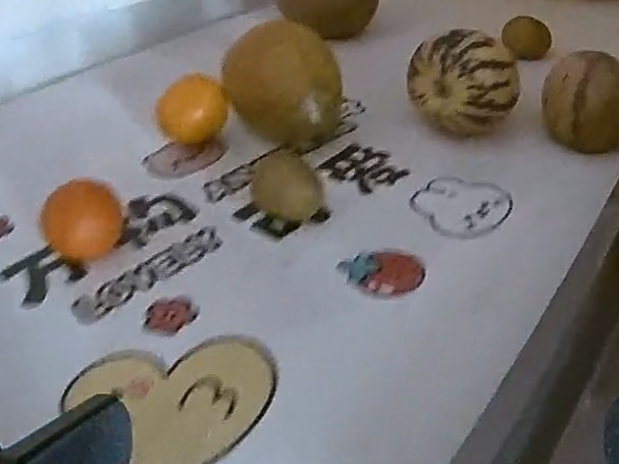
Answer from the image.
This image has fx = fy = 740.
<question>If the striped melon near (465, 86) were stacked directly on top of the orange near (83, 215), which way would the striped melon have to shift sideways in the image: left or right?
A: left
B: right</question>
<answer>A</answer>
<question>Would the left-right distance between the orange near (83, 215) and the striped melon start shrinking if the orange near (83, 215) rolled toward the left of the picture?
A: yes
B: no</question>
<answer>B</answer>
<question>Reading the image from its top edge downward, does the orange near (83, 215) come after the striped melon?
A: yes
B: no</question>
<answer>A</answer>
